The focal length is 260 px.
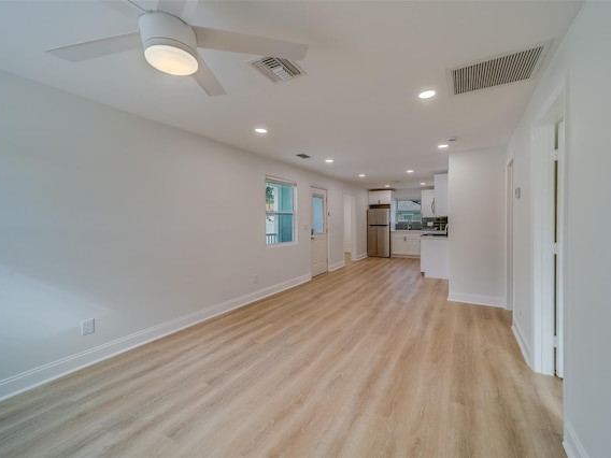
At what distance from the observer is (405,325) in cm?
316

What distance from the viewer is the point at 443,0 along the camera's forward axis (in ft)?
4.11

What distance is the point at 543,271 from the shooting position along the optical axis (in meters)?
2.04

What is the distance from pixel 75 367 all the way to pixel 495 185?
17.5 feet

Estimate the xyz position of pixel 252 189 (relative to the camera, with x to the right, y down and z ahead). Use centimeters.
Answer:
(-85, -64, 432)

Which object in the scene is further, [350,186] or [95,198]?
[350,186]

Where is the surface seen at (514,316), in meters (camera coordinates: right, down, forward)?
(2.40, 1.00, 2.90)

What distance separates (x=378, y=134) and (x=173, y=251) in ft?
9.30

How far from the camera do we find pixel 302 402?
1855mm

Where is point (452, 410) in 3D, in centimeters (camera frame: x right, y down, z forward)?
(99, 121, 172)

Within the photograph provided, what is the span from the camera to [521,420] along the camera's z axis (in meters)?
1.60

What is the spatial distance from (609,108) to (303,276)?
4.95 m

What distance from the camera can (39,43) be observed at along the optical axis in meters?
1.71

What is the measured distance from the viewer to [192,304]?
11.0 ft

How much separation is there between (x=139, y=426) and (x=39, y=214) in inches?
71.2

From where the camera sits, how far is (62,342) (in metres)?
2.33

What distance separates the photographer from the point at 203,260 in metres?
3.50

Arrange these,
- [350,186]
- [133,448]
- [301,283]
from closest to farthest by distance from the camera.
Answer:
[133,448]
[301,283]
[350,186]

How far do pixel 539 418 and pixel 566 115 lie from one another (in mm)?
1857

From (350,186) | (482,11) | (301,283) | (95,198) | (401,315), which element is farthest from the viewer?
(350,186)

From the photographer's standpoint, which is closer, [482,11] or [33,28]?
[482,11]

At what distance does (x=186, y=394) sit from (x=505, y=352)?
2844 mm

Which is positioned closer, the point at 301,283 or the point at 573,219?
the point at 573,219
